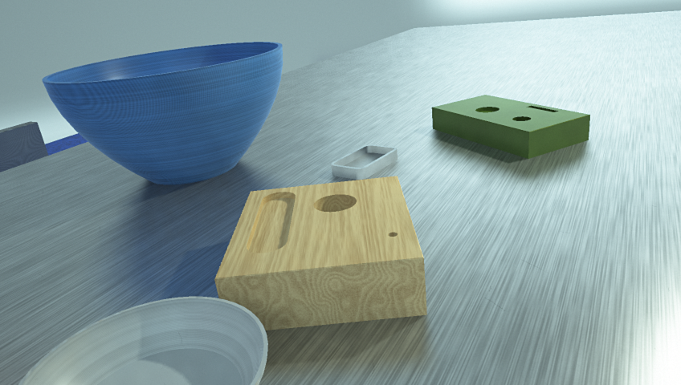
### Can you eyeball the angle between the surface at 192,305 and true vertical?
21°

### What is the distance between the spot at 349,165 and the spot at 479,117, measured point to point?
15cm

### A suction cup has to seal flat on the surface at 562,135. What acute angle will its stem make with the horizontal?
0°

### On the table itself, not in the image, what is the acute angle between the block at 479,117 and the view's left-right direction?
63°

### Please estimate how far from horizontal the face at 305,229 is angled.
0°

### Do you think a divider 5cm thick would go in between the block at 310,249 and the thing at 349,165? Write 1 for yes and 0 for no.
1

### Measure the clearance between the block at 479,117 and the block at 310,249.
17cm

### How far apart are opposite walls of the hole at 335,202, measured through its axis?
3cm

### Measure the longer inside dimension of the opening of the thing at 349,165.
6cm

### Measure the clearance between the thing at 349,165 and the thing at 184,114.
9cm

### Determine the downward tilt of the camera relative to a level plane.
22°

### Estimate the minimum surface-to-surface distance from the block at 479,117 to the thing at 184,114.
18cm

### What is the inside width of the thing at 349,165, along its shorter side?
4cm

